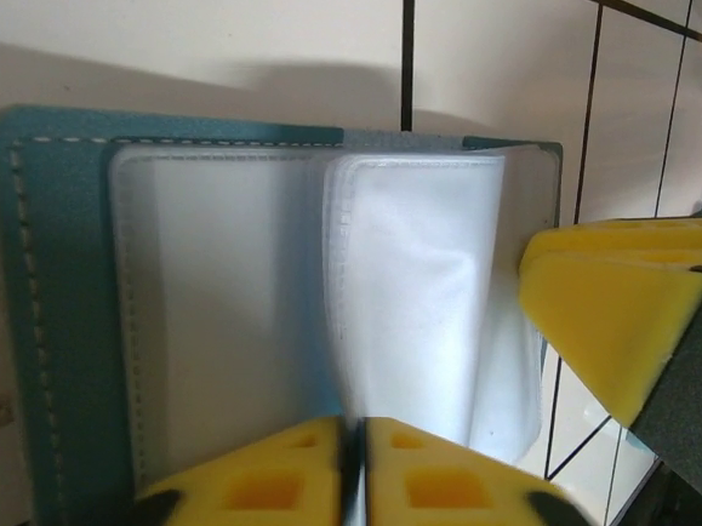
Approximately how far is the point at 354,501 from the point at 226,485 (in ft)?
0.10

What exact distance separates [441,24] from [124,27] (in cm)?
7.3

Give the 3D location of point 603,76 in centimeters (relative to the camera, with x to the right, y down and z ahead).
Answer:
(9.4, -6.9, 17.7)

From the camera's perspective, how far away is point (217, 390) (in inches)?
3.06

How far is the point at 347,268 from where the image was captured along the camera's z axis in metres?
0.09

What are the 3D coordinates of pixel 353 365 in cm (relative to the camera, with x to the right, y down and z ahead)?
(0.0, 2.1, 9.9)

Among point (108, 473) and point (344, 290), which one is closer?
point (108, 473)

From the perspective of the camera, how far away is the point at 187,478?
0.07 m

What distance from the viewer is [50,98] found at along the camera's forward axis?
64 millimetres

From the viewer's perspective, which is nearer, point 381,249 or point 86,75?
point 86,75

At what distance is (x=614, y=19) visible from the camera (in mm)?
174

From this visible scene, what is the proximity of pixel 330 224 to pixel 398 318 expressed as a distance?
3.0 centimetres

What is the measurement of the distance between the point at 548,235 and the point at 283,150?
0.10 metres

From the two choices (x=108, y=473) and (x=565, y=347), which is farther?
(x=565, y=347)

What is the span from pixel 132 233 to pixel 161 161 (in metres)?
0.01

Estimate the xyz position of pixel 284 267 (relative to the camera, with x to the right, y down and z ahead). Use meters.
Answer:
(-0.011, 0.001, 0.083)

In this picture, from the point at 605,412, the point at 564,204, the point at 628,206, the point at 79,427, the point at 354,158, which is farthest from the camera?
the point at 605,412

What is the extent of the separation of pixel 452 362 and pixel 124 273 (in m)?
0.09

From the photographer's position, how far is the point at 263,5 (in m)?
0.08

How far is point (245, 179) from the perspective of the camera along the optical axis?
73mm

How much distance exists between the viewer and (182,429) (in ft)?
0.24

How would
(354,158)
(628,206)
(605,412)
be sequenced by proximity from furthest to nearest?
(605,412) > (628,206) > (354,158)

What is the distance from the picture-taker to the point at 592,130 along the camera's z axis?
0.18m
